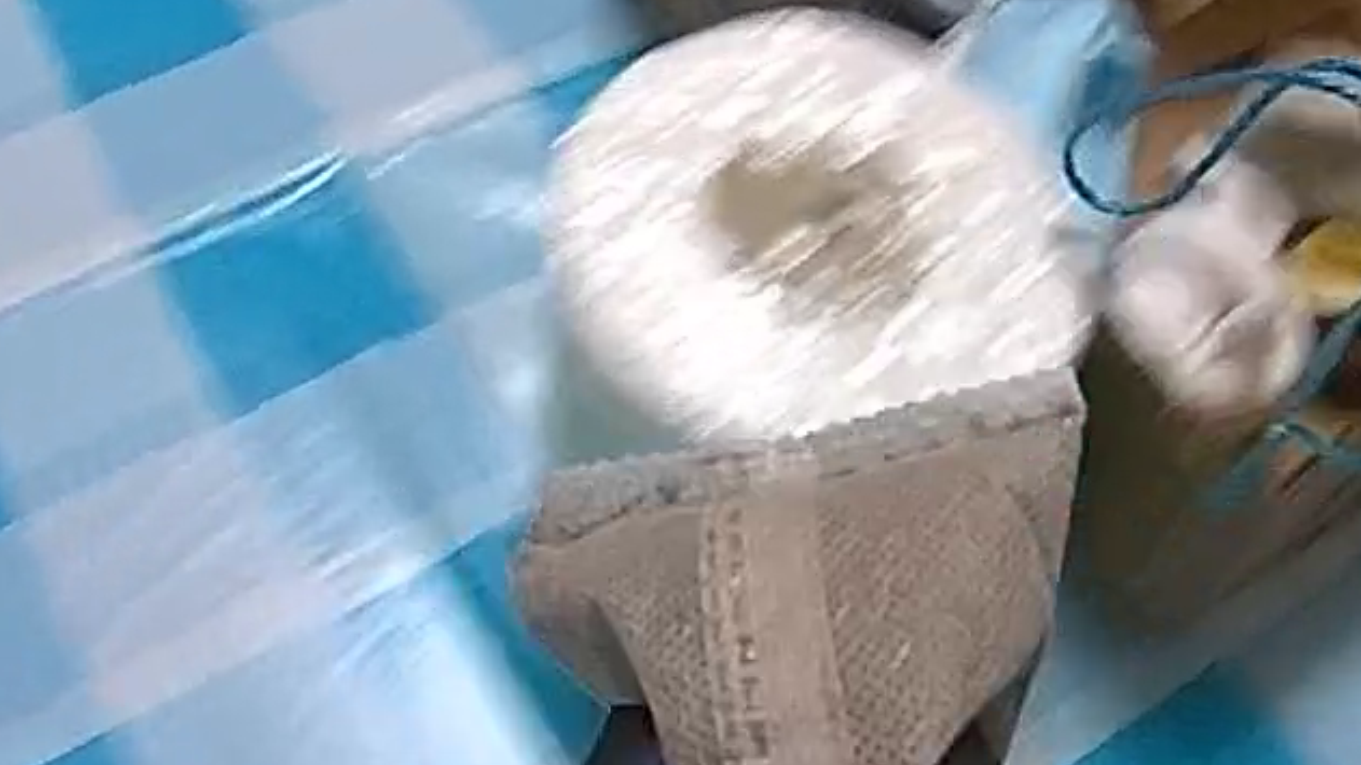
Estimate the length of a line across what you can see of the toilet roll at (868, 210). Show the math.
True size ≈ 9.6 cm
Endpoints: (549, 261), (1058, 180)
Apparent size = sqrt((1058 - 549)^2 + (261 - 180)^2) = 515 px
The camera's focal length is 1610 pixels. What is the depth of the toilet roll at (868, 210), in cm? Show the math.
Depth = focal length * true size / apparent size = 1610 * 9.6 / 515 = 30.0 cm
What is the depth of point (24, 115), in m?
0.39
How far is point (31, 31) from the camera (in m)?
0.41
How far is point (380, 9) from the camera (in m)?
0.43
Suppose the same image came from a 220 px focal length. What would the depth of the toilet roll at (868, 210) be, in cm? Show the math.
Depth = focal length * true size / apparent size = 220 * 9.6 / 515 = 4.1 cm
